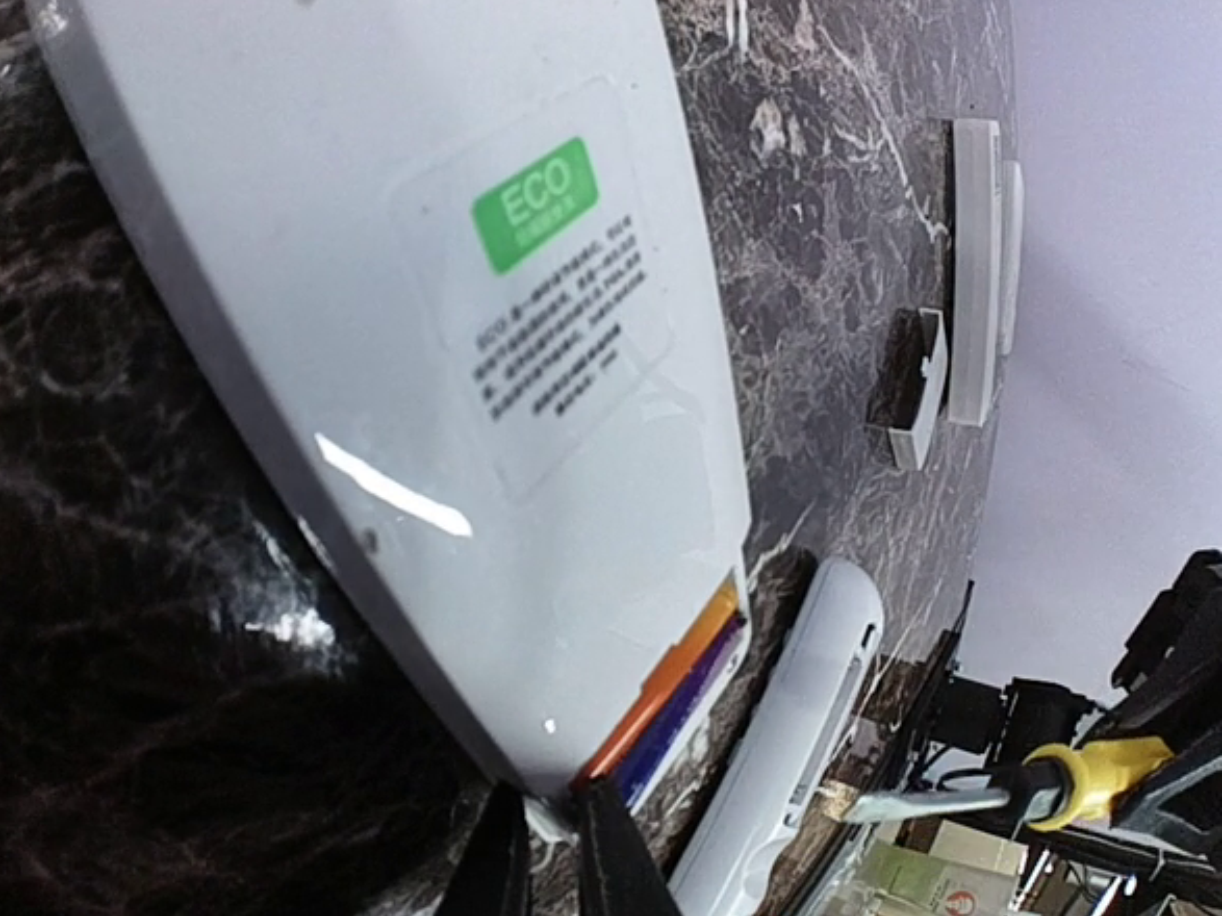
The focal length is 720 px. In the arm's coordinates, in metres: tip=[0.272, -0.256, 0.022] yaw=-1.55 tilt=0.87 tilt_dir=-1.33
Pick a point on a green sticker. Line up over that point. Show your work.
Green sticker: at (540, 200)
Spot straight below the gripper: (501, 775)
Offset right in the picture ≈ -0.012 m, ignoring height (the point only appears right of the landing spot because of the viewpoint)
Offset up in the picture ≈ 0.079 m
Picture right, in the arm's axes = (cos(yaw), sin(yaw)) = (cos(-1.55), sin(-1.55)) = (0.021, -1.000)
Picture up, in the arm's axes = (-sin(yaw), cos(yaw)) = (1.000, 0.021)
Move = offset right × picture right + offset up × picture up = -0.012 × (0.021, -1.000) + 0.079 × (1.000, 0.021) = (0.079, 0.014) m
Goal = tip + move = (0.272, -0.256) + (0.079, 0.014) = (0.351, -0.242) m
Distance to move = √(0.079² + 0.014²) = 0.080 m
Lined up before the move (within 0.02 m)? 0.080 ≥ 0.02, so no
